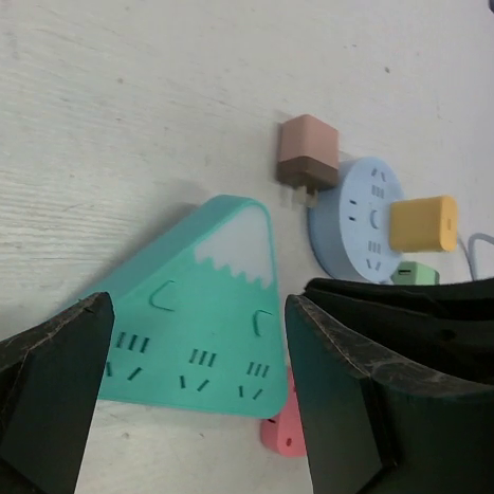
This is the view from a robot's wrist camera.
Does the round blue socket hub located at (x=348, y=224) lie closer than 10 in to the tips of the claw? Return a boolean.

true

Does the teal triangular power strip located at (x=197, y=335) lie closer than 1 in to the tips of the claw? Return a boolean.

false

Does the pink plug located at (x=281, y=436) lie closer than 10 in to the tips of the claw? Return a boolean.

true

